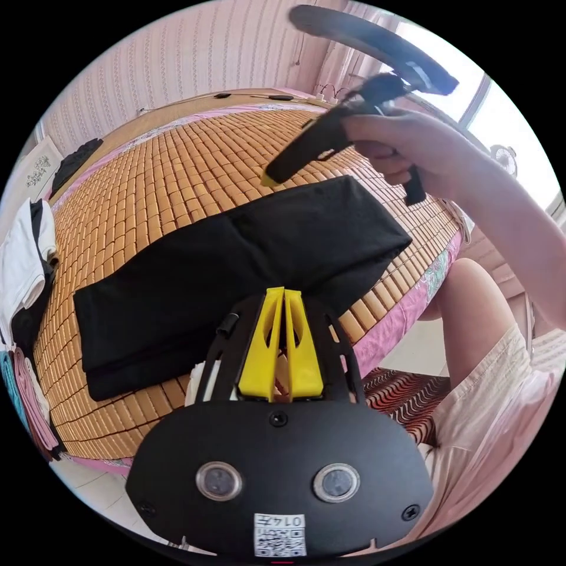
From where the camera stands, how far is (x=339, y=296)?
8.25 inches

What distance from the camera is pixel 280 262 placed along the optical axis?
0.701 ft

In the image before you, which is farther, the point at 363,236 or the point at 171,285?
the point at 363,236

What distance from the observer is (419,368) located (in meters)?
0.799

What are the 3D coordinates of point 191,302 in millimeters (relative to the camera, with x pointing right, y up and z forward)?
(-107, -15, 174)

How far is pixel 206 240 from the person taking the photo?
201 mm

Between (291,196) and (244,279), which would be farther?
(291,196)

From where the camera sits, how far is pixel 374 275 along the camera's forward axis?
23.1 centimetres

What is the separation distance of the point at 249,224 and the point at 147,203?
235 millimetres

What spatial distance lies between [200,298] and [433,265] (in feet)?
1.467

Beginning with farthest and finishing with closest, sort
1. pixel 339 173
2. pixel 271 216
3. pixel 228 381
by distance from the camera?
pixel 339 173
pixel 271 216
pixel 228 381

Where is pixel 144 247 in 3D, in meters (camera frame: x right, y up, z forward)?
(-0.219, 0.065, 0.200)

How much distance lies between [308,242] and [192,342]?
19.9cm

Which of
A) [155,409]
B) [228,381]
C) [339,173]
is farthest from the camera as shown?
[339,173]

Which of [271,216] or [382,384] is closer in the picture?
[271,216]

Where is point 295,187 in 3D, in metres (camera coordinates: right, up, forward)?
(0.020, 0.181, 0.265)

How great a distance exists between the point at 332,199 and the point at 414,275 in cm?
20.7

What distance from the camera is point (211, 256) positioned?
195mm

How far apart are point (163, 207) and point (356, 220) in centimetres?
34.8

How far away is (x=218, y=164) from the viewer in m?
0.297

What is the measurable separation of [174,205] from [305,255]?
0.824 ft

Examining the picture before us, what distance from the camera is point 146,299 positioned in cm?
16.5

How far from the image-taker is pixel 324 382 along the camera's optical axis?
6.2cm
